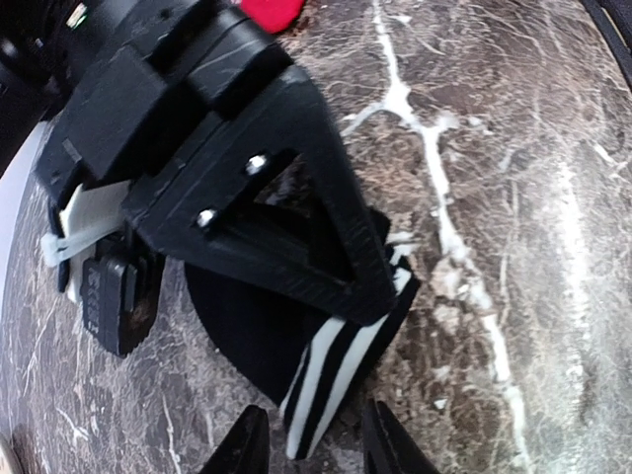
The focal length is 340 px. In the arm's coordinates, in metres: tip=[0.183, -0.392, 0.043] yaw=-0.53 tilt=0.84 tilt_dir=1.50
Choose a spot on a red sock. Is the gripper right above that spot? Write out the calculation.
Red sock: pixel (275, 15)
Where the gripper would land: (342, 406)
Error right in the image ≈ -0.033 m
Error up in the image ≈ 0.220 m
Image right, in the arm's axes = (cos(yaw), sin(yaw)) = (cos(-0.53), sin(-0.53)) = (0.863, -0.506)
Image up, in the arm's axes = (-sin(yaw), cos(yaw)) = (0.506, 0.863)
Move = error right * image right + error up * image up = -0.033 * (0.863, -0.506) + 0.220 * (0.506, 0.863) = (0.083, 0.207) m
New position = tip + move = (0.183, -0.392) + (0.083, 0.207) = (0.266, -0.185) m
Distance to move = sqrt(0.083^2 + 0.207^2) = 0.223 m
Lined up (within 0.02 m)? 0.223 >= 0.02, so no
